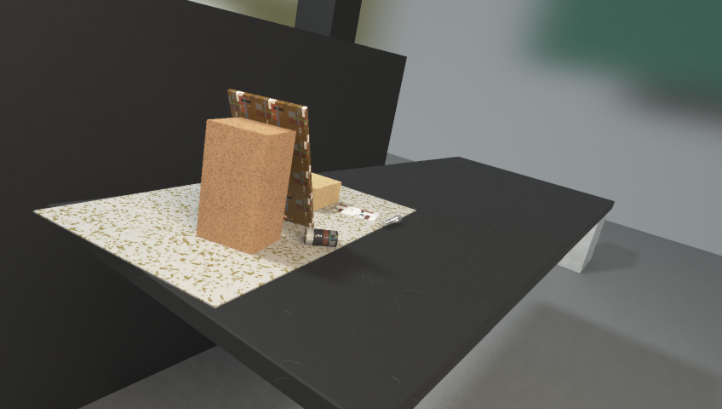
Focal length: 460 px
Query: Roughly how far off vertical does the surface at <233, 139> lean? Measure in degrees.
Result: 0 deg
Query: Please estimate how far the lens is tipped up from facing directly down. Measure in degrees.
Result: 74 deg
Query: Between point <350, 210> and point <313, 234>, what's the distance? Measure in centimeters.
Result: 22 cm
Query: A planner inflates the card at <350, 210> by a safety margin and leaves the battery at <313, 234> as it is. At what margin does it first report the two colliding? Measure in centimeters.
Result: 16 cm
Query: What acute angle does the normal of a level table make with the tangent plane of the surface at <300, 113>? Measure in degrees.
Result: 25 deg
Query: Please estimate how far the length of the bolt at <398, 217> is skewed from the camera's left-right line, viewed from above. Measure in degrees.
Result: 57 deg
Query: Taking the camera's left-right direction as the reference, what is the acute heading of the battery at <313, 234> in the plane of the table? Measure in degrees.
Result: 12 deg
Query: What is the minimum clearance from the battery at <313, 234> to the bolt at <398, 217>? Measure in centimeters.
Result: 15 cm
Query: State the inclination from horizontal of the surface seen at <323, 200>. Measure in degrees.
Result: 90 deg
